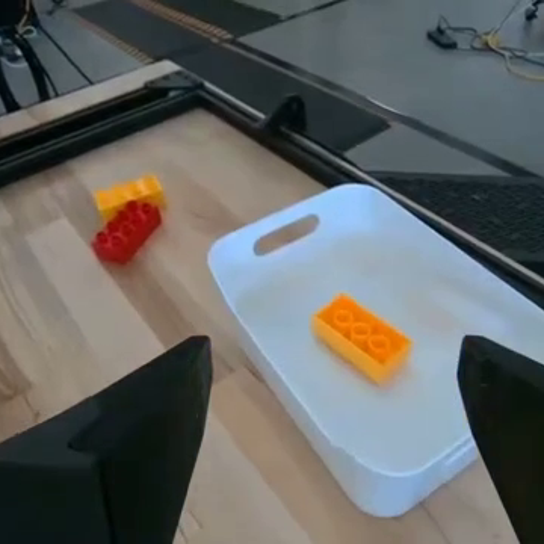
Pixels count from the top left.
Input: Turned a quarter turn clockwise, would the yellow block at (x=141, y=189) sit above the orange block at (x=366, y=340) in the picture?
Output: yes
Input: If I crop a thin strip at a time from the right side, which of the yellow block at (x=141, y=189) or the orange block at (x=366, y=340) stays in the picture longer?
Output: the yellow block
